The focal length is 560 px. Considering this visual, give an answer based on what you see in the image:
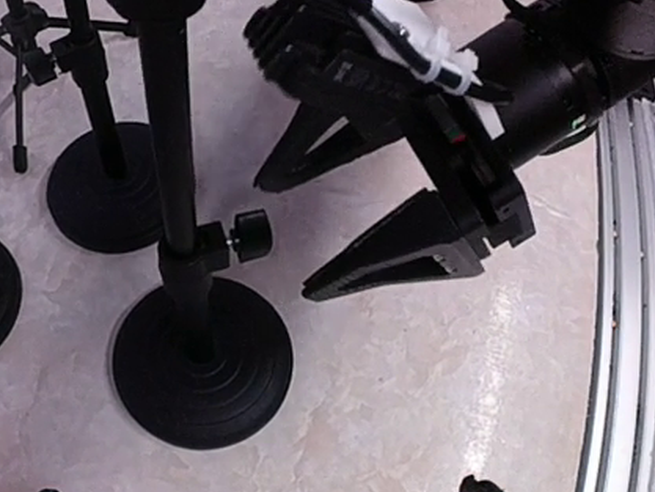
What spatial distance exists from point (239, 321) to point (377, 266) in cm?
14.7

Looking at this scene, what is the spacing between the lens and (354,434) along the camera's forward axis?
1.084ft

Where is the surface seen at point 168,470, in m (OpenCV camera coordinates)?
(-0.092, 0.135, 0.303)

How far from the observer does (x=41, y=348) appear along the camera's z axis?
32.5 centimetres

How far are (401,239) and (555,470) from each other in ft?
0.768

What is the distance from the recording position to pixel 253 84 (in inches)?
18.28

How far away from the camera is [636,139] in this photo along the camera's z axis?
0.509m

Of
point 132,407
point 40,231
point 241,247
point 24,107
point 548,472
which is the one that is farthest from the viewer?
point 24,107

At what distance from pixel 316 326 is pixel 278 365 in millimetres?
41

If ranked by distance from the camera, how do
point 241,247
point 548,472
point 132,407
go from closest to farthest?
point 241,247 → point 132,407 → point 548,472

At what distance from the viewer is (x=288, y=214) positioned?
1.323 feet

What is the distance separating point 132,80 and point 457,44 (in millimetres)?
321

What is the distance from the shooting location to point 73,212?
0.363 m

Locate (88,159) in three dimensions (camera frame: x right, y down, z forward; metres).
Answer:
(-0.176, -0.065, 0.381)

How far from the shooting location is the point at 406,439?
1.095ft

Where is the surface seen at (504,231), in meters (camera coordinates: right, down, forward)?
(0.070, -0.005, 0.212)

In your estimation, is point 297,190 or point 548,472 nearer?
point 548,472

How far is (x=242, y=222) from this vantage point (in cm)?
21.9

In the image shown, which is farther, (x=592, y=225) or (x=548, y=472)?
(x=592, y=225)

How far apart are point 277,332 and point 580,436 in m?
0.225

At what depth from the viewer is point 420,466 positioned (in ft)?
1.070

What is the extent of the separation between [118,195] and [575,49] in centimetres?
30.4

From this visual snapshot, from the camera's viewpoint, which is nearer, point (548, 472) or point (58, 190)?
point (548, 472)
